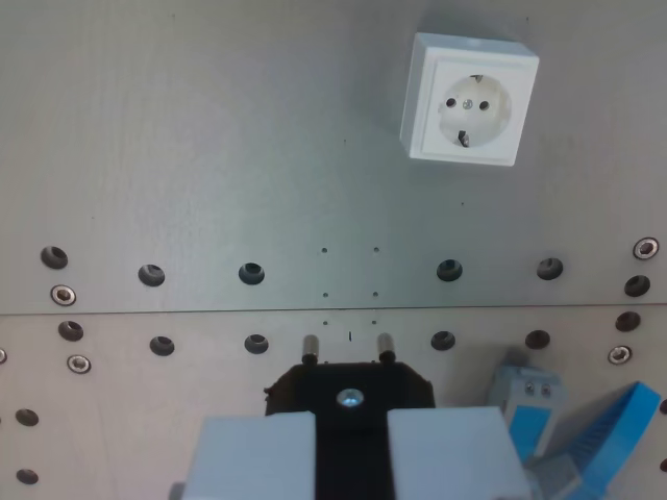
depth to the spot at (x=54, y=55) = 380 mm
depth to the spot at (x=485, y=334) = 474 mm
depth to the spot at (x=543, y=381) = 456 mm
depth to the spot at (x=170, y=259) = 443 mm
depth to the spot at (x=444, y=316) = 466 mm
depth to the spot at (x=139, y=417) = 510 mm
